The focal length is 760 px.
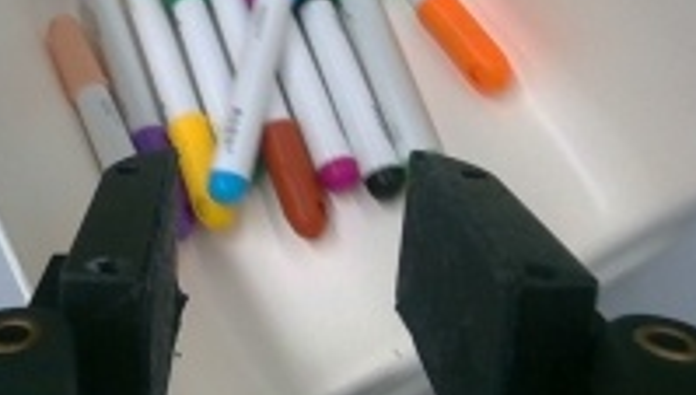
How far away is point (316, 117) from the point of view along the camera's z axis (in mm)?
286

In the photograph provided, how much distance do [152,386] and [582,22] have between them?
22.8 cm

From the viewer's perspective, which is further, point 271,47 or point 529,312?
point 271,47

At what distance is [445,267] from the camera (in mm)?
92

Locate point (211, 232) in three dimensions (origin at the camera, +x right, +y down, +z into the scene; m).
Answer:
(-0.052, 0.013, 0.286)

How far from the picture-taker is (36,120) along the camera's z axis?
22.6 centimetres

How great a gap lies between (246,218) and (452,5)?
11.4cm

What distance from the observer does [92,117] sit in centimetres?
28.2

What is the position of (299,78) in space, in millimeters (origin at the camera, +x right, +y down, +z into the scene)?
(-20, -46, 292)

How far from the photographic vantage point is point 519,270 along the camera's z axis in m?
0.08

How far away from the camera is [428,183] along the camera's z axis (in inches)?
3.82

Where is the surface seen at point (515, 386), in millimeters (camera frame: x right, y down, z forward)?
(16, 18, 80)

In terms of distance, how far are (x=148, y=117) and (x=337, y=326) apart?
10.9cm

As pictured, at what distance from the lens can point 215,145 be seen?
0.934ft

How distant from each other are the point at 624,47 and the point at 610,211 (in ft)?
0.19

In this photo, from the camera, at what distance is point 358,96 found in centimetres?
28.8

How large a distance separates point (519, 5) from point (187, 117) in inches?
5.18

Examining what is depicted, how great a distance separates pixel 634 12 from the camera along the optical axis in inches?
9.49

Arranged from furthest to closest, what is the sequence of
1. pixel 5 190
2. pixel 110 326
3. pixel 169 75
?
pixel 169 75 → pixel 5 190 → pixel 110 326

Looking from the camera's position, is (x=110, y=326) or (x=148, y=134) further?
(x=148, y=134)

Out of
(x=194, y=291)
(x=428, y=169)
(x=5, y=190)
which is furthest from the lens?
(x=194, y=291)

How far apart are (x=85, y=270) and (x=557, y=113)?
24.6 cm
